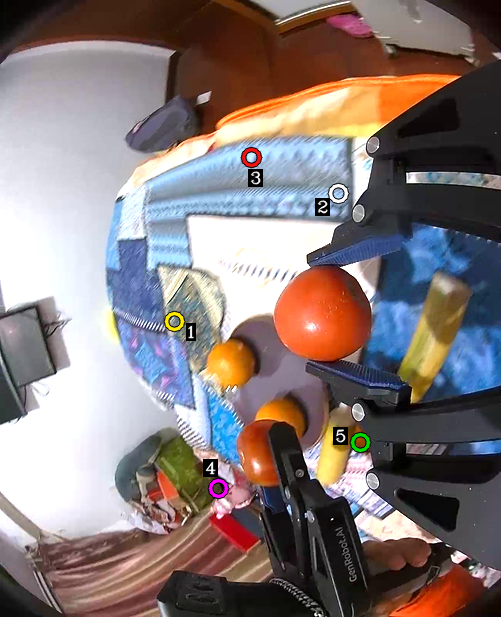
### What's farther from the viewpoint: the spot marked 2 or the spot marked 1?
the spot marked 1

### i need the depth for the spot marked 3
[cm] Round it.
approximately 20 cm

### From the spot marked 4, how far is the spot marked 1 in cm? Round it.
approximately 156 cm

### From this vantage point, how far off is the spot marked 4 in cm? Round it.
approximately 140 cm

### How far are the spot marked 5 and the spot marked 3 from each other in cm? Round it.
approximately 31 cm

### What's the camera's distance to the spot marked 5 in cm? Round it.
approximately 20 cm

